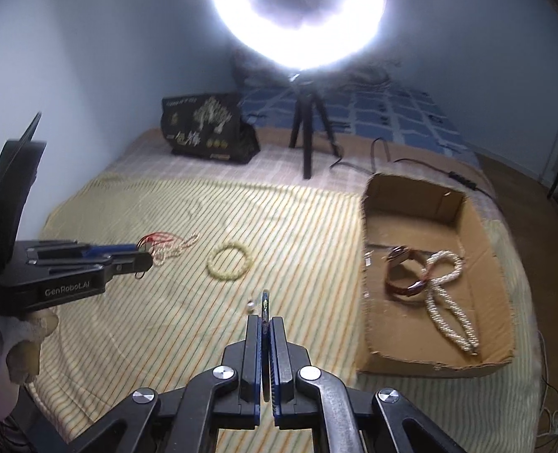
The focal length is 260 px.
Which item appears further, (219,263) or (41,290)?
(219,263)

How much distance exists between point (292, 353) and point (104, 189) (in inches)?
23.11

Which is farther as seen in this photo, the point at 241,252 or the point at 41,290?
the point at 241,252

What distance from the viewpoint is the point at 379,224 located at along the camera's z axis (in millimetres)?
350

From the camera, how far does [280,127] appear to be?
64.6 cm

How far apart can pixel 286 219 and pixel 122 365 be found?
11.67 inches

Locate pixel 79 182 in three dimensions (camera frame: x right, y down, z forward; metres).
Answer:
(-0.516, -0.134, 0.515)

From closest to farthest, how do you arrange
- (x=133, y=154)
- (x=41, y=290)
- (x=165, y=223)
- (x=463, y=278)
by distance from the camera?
(x=41, y=290) → (x=463, y=278) → (x=165, y=223) → (x=133, y=154)

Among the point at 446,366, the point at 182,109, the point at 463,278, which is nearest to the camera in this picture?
the point at 446,366

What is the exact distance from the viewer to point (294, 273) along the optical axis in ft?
0.99

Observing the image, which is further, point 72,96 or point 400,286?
point 72,96

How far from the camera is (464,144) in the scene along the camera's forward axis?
660 mm

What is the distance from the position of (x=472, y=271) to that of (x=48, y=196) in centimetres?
84.1

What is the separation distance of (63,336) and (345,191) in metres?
0.50

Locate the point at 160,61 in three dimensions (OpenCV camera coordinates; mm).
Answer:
(-383, -583, 674)

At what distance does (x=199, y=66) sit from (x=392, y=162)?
84.9 cm

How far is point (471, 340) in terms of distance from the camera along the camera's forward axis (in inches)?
8.05

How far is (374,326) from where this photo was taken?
24.1 centimetres

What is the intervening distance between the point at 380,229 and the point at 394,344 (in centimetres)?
16.7

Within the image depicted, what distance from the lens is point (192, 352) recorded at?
0.23m

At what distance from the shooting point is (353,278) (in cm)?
29.5

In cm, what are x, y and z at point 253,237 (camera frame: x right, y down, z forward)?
(-3.5, 1.5, 35.4)

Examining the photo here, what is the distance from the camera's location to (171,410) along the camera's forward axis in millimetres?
56
